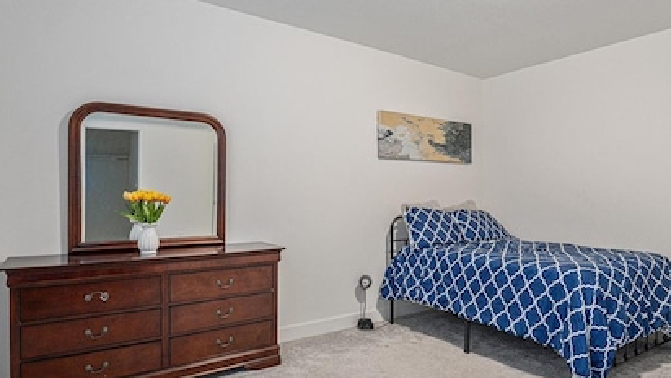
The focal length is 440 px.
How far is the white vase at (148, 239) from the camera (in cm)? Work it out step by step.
Endpoints: (148, 224), (148, 255)
Actual size ~ 19.9 cm
Apparent size = 255 - 224 = 31 px
Distance = focal length * actual size / apparent size = 440 * 19.9 / 31 = 282.5 cm
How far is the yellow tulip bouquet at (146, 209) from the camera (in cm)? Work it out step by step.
Endpoints: (122, 198), (171, 198)
Actual size ~ 30.8 cm
Apparent size = 171 - 122 = 49 px
Distance = focal length * actual size / apparent size = 440 * 30.8 / 49 = 276.6 cm
